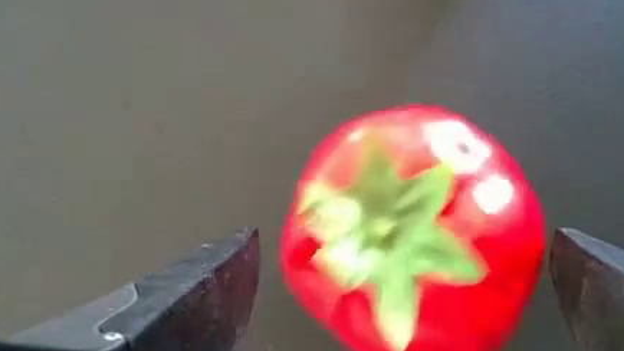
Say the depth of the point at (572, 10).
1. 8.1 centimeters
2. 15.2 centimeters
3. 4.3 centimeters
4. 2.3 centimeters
2
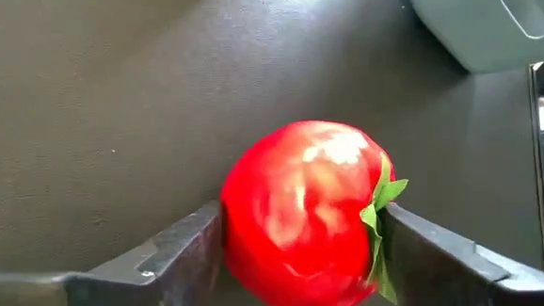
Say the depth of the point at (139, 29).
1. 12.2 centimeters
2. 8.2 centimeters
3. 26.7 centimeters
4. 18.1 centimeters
1
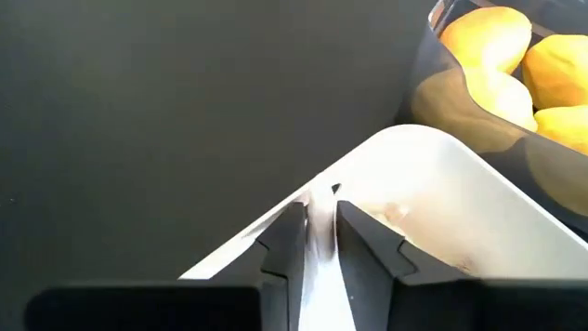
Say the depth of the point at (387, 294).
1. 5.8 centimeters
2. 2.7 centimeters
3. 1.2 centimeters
1
